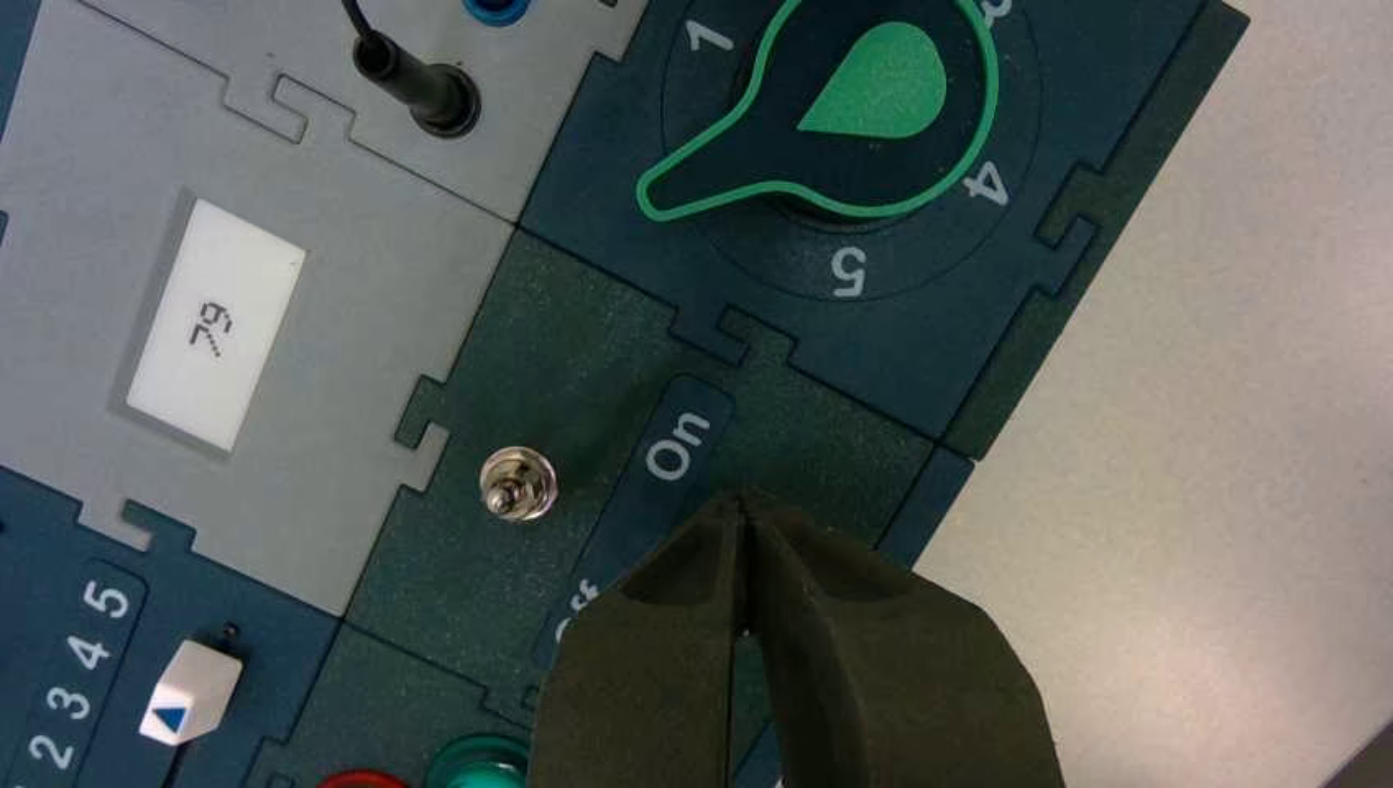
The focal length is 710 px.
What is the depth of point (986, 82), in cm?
11.9
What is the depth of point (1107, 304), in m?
0.235
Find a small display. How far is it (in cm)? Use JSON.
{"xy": [216, 325], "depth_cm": 15.2}
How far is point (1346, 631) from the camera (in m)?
0.258
